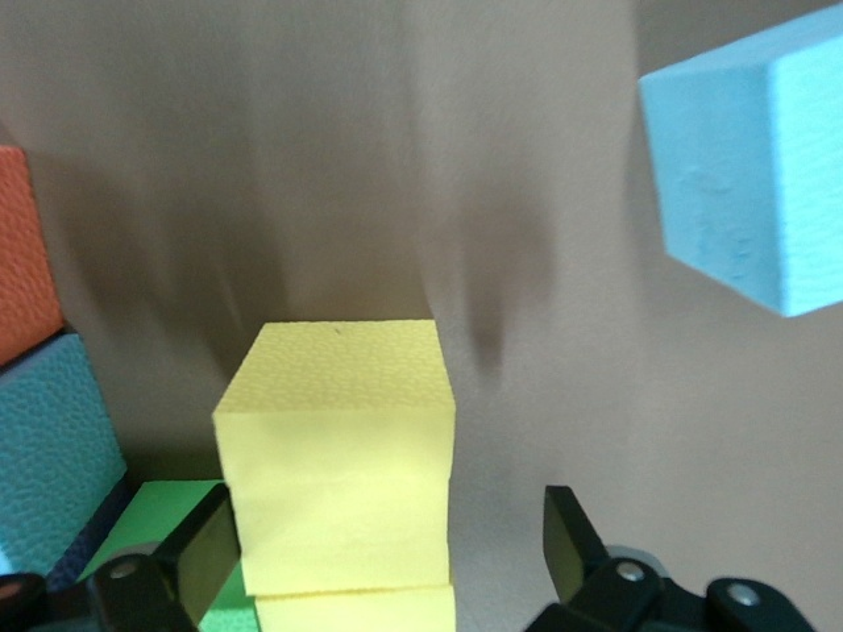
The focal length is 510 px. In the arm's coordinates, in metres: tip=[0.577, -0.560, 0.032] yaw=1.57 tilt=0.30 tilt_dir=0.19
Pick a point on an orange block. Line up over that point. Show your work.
Orange block: pixel (30, 312)
Spot straight below the gripper: (393, 514)
Error right in the image ≈ -0.113 m
Error up in the image ≈ 0.064 m
Image right, in the arm's axes = (cos(yaw), sin(yaw)) = (cos(1.57), sin(1.57)) = (0.001, 1.000)
Image up, in the arm's axes = (-sin(yaw), cos(yaw)) = (-1.000, 0.001)
Move = error right × image right + error up × image up = -0.113 × (0.001, 1.000) + 0.064 × (-1.000, 0.001) = (-0.064, -0.113) m
Target = tip + move = (0.577, -0.560) + (-0.064, -0.113) = (0.513, -0.673) m
Length of the move = √((-0.064)² + (-0.113)²) = 0.130 m
Lined up already (within 0.02 m)? 0.130 ≥ 0.02, so no
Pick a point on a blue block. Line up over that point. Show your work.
Blue block: pixel (744, 117)
Spot straight below the gripper: (393, 514)
Error right in the image ≈ 0.084 m
Error up in the image ≈ 0.118 m
Image right, in the arm's axes = (cos(yaw), sin(yaw)) = (cos(1.57), sin(1.57)) = (0.001, 1.000)
Image up, in the arm's axes = (-sin(yaw), cos(yaw)) = (-1.000, 0.001)
Move = error right × image right + error up × image up = 0.084 × (0.001, 1.000) + 0.118 × (-1.000, 0.001) = (-0.118, 0.084) m
Target = tip + move = (0.577, -0.560) + (-0.118, 0.084) = (0.459, -0.476) m
Length of the move = √((-0.118)² + 0.084²) = 0.145 m
Lined up already (within 0.02 m)? 0.145 ≥ 0.02, so no
